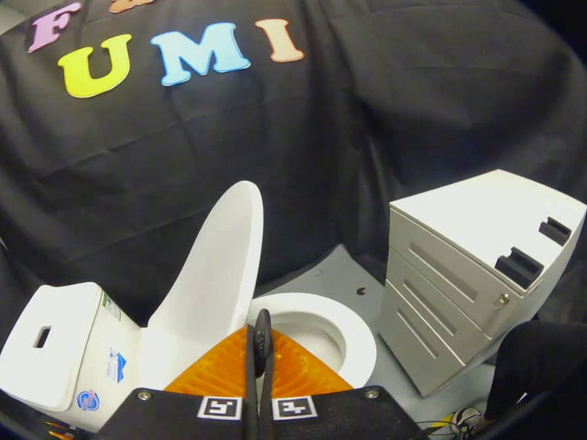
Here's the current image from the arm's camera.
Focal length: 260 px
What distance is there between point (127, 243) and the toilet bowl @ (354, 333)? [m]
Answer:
0.888
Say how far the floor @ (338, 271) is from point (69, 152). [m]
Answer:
1.311
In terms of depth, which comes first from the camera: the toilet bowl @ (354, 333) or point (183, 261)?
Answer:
toilet bowl @ (354, 333)
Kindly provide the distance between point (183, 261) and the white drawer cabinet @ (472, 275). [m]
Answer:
0.984
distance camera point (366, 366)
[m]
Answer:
0.314
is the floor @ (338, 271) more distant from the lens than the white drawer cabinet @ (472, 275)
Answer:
yes
